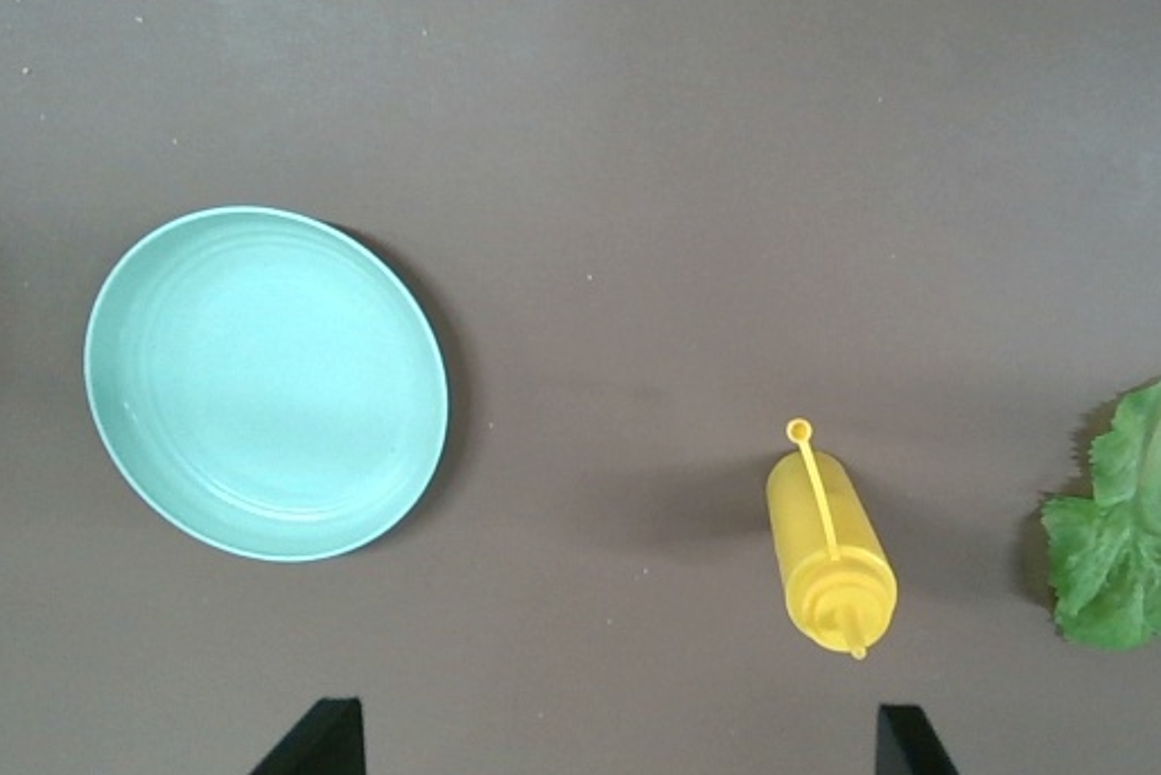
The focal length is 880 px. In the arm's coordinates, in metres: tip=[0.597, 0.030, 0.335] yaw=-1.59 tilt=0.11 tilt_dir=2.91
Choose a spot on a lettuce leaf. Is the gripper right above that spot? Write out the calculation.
Lettuce leaf: pixel (1144, 554)
Going straight down, the gripper lands at: (673, 378)
Error right in the picture ≈ 0.272 m
Error up in the picture ≈ -0.107 m
Picture right, in the arm's axes = (cos(yaw), sin(yaw)) = (cos(-1.59), sin(-1.59)) = (-0.019, -1.000)
Picture up, in the arm's axes = (-sin(yaw), cos(yaw)) = (1.000, -0.019)
Move = error right × picture right + error up × picture up = 0.272 × (-0.019, -1.000) + (-0.107) × (1.000, -0.019) = (-0.112, -0.270) m
Goal = tip + move = (0.597, 0.030) + (-0.112, -0.270) = (0.485, -0.240) m
Length of the move = √((-0.112)² + (-0.270)²) = 0.292 m
Lined up (within 0.02 m)? 0.292 ≥ 0.02, so no
